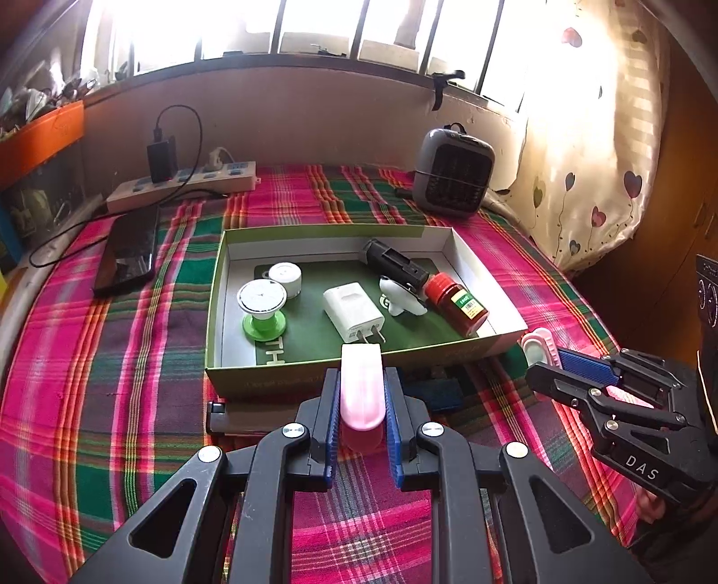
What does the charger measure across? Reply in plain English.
In reality, the charger is 0.034 m wide.
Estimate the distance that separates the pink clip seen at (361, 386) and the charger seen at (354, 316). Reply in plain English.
Between the pink clip and the charger, the distance is 0.094 m.
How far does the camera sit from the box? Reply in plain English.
Measured from the camera, the box is 0.165 m away.
